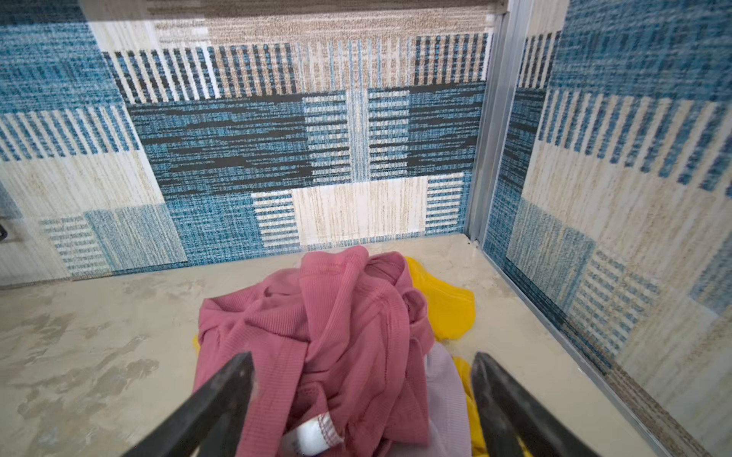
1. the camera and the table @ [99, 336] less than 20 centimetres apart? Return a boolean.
false
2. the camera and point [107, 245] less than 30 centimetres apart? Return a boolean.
false
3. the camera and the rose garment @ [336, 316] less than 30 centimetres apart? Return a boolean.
true
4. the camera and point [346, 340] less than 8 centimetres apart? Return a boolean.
false
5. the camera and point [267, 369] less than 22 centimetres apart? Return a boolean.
true
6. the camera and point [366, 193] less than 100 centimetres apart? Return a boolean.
true
